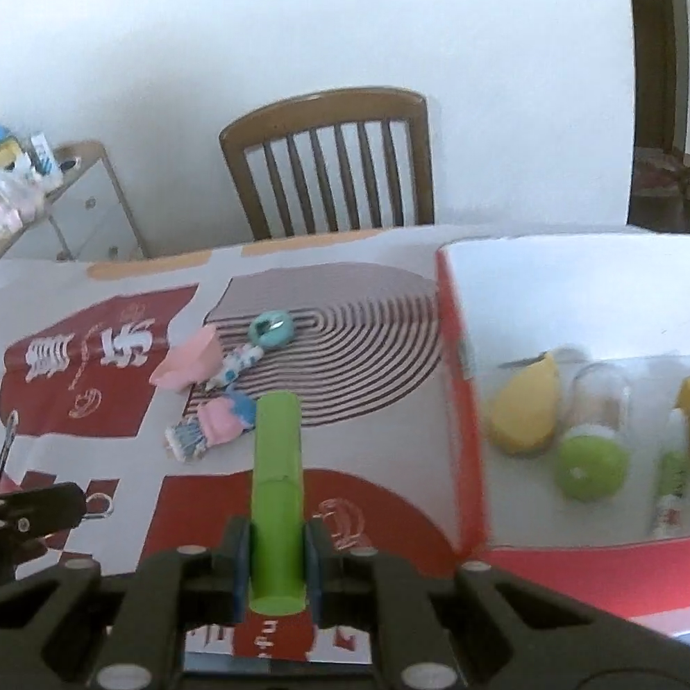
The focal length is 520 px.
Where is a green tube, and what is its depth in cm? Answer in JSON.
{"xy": [280, 478], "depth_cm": 14.7}
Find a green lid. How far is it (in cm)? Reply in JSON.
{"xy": [592, 466], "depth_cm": 25.4}
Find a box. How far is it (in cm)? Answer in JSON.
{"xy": [669, 309], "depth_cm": 29.5}
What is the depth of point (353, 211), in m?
1.155
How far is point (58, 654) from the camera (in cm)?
6.4
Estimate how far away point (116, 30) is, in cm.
88.3
